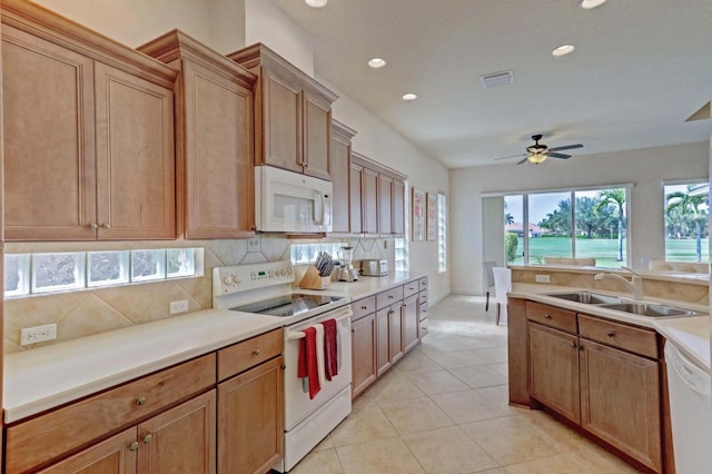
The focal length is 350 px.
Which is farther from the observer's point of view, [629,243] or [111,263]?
[629,243]

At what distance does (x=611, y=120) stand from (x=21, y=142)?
6174mm

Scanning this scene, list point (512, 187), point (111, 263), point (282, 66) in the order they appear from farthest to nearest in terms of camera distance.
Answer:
point (512, 187)
point (282, 66)
point (111, 263)

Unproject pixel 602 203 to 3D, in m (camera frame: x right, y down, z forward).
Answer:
(4.82, -0.66, 6.86)

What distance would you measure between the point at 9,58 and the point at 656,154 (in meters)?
8.49

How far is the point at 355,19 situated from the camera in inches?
105

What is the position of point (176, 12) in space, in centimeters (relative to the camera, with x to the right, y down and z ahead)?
(-114, -142, 222)

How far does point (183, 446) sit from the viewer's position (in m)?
1.48

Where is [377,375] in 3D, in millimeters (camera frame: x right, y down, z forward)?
(197, 1261, 3193)

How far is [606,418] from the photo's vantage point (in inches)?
85.2

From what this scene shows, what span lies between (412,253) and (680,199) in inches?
193

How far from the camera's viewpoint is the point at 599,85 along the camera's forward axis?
3.79 metres

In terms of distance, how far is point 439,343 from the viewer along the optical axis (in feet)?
14.8

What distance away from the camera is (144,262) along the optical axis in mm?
1946

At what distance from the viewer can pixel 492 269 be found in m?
6.21

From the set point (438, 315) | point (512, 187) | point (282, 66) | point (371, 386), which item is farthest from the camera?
point (512, 187)

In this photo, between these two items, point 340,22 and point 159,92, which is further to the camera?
point 340,22

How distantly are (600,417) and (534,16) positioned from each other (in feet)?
9.31

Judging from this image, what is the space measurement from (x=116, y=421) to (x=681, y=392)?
224cm

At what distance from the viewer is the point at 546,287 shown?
3.10m

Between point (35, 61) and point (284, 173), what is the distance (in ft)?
4.29

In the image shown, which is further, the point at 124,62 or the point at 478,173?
the point at 478,173

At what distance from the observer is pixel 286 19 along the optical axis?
8.67 ft
